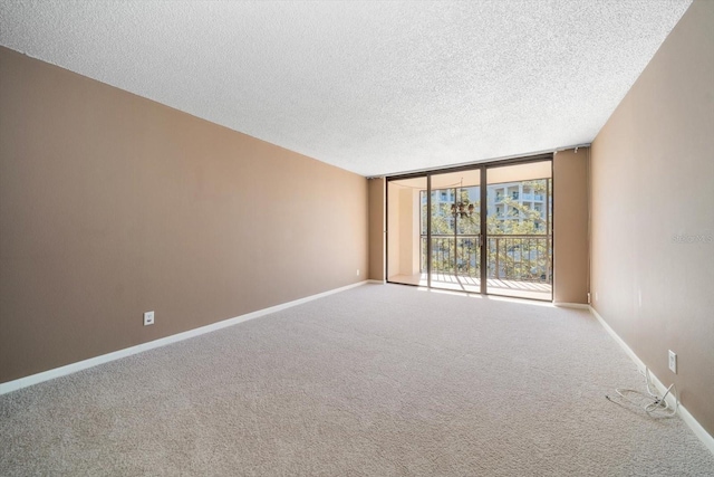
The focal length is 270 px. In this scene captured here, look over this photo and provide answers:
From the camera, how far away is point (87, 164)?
7.10 ft

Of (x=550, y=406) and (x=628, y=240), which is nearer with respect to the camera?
(x=550, y=406)

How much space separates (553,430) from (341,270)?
156 inches

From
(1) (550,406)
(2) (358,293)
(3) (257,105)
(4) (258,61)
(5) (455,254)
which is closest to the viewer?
(1) (550,406)

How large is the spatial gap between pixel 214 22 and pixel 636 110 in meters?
3.21

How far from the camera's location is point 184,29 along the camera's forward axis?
1.67m

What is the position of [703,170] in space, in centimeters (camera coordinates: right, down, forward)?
(179, -35, 138)

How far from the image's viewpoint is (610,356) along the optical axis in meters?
2.29

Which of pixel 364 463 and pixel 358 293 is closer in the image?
pixel 364 463

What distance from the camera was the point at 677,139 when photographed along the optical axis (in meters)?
1.59

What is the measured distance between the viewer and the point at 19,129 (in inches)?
73.4

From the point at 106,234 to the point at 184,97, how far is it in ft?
4.59

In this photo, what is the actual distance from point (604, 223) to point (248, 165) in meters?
4.30

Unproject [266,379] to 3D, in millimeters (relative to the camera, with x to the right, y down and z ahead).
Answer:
(-672, 1038, 1963)

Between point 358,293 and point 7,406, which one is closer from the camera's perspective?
point 7,406

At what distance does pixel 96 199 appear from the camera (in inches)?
86.7

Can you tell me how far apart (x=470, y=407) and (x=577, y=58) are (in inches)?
98.3

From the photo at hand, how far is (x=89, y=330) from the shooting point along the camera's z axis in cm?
216

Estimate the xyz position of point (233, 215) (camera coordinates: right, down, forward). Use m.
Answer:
(-1.50, -0.29, 3.24)

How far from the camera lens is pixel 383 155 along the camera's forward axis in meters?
4.26

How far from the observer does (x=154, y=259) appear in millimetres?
2551

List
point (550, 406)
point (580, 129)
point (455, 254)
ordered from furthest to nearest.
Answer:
point (455, 254)
point (580, 129)
point (550, 406)

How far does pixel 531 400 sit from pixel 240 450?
1.73 metres
